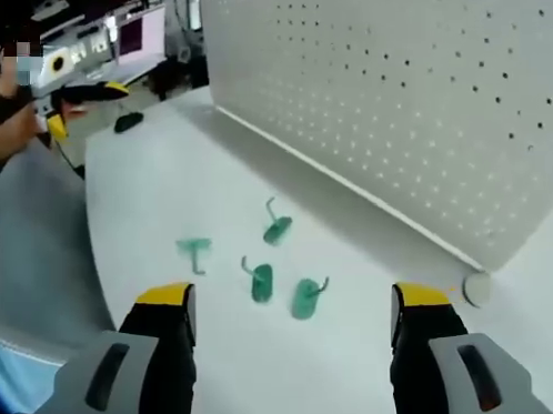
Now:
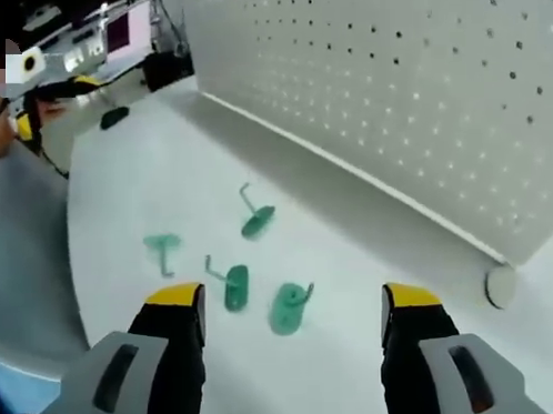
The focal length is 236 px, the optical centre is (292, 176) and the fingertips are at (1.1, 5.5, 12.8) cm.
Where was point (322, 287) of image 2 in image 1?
[333, 283]
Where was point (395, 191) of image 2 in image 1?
[391, 208]
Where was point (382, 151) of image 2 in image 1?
[381, 175]
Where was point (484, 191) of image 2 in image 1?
[463, 211]
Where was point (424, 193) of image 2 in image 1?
[415, 211]
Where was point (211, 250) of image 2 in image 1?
[240, 252]
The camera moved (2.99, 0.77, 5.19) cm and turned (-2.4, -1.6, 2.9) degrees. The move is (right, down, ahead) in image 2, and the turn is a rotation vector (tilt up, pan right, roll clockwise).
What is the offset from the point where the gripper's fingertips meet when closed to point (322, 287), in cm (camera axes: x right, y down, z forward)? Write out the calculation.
Match in image 1: (333, 283)
Lens distortion: too large to triangulate
Estimated depth ≈ 19.0 cm
Right of the camera ≈ 2.6 cm
Down from the camera ≈ 9.8 cm
Offset = (right, down, depth) - fingertips = (2.6, 9.8, 19.0) - (1.1, 5.5, 12.8) = (1.5, 4.3, 6.2) cm
Between the fingers? no
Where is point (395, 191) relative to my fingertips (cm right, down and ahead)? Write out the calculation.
Match in image 1: (391, 208)
Lens distortion: small
With the camera's turn undone = (391, 208) rotated by (2.4, 1.6, -2.9) degrees = (400, 193)
Disparity in x = 400 - 395 = 5 px, too small to triangulate
Estimated depth ≈ 26.0 cm
Right of the camera ≈ 12.3 cm
Down from the camera ≈ 1.8 cm
Offset = (right, down, depth) - fingertips = (12.3, 1.8, 26.0) - (1.1, 5.5, 12.8) = (11.2, -3.7, 13.2) cm
Between the fingers? no
